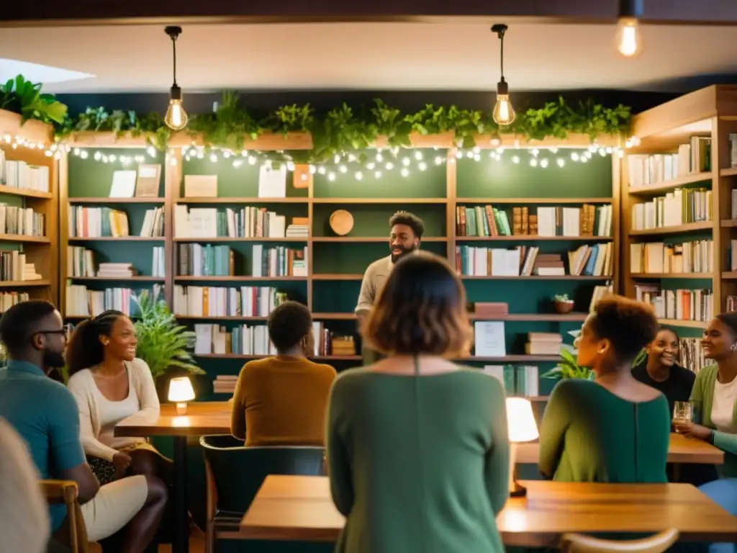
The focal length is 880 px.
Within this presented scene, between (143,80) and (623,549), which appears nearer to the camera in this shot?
(623,549)

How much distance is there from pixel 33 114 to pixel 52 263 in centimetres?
121

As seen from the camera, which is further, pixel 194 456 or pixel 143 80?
pixel 143 80

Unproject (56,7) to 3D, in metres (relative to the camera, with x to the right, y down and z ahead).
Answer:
(-1.47, -1.26, 4.12)

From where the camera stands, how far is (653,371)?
175 inches

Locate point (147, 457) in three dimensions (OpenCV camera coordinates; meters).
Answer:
(-1.10, 0.90, 4.33)

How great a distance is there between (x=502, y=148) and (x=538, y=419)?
2260 mm

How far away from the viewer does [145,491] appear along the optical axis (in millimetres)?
3797

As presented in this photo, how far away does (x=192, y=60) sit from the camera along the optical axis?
6.22m

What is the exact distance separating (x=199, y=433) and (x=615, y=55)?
3.90 metres

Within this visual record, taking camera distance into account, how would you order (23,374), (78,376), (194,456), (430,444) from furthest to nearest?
(194,456) → (78,376) → (23,374) → (430,444)

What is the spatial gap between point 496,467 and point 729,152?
4.59 metres

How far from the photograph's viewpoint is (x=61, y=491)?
2.74 meters

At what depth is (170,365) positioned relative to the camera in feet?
23.6

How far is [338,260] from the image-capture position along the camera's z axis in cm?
745

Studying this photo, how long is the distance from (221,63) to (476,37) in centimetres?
191

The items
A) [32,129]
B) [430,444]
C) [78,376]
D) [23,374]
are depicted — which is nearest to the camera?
[430,444]

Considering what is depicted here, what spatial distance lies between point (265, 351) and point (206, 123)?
190cm

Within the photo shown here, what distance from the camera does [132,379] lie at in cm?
448

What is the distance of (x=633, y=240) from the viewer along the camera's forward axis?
284 inches

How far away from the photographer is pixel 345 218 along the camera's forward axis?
7.29 m

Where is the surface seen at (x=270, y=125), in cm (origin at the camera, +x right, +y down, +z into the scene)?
(-79, -121, 704)

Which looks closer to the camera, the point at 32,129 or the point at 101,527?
the point at 101,527
